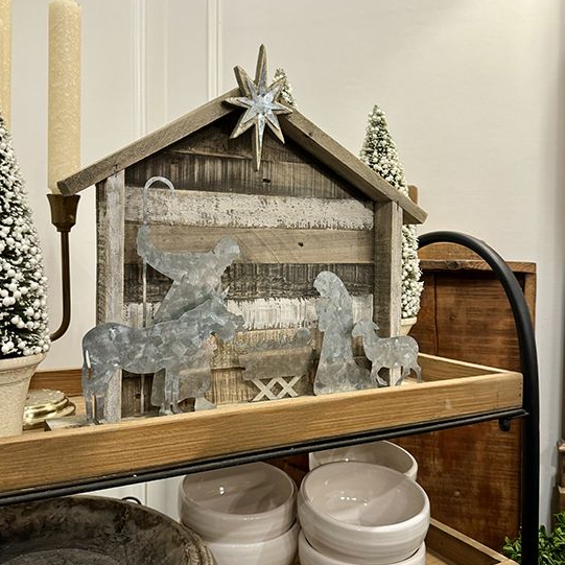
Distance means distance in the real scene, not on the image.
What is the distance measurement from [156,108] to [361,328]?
2.83ft

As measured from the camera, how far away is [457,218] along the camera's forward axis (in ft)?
4.43

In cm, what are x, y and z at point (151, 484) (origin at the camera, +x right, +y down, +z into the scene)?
(-29, 45, 135)

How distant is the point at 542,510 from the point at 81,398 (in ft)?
3.33

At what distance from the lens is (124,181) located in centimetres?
65

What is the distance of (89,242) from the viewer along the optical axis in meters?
1.22

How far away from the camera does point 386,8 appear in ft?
4.50

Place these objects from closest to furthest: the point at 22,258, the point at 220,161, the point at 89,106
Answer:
the point at 22,258
the point at 220,161
the point at 89,106

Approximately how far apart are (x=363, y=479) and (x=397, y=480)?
49mm

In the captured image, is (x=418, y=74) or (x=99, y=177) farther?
(x=418, y=74)

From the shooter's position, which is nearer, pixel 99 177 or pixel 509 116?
pixel 99 177

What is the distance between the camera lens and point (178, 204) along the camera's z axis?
0.69m

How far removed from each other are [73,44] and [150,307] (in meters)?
0.39

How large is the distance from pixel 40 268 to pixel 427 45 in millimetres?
1082

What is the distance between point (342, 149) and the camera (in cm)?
76

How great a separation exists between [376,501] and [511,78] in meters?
0.97

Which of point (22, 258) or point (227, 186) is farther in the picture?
point (227, 186)

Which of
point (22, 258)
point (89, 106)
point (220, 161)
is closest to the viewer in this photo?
point (22, 258)

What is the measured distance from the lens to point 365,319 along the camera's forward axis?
2.65 feet

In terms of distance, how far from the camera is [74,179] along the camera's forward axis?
61cm

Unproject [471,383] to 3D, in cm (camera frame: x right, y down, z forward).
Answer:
(24, 13, 78)

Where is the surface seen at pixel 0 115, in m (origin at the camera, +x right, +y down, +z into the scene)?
(-0.28, -0.17, 0.60)

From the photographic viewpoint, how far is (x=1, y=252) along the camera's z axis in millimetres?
559
